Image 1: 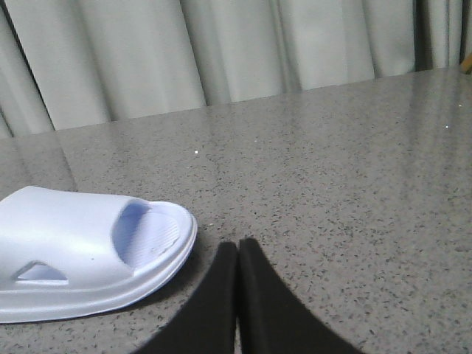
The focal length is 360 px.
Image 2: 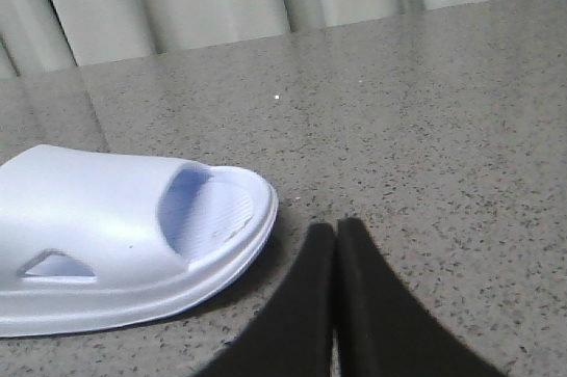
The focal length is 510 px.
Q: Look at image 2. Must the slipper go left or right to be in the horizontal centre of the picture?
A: right
